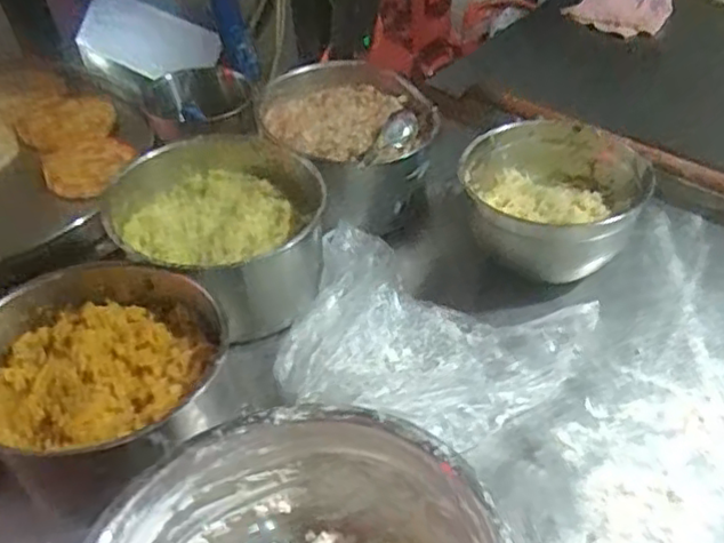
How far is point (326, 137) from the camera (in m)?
0.83
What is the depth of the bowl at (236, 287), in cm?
76.2
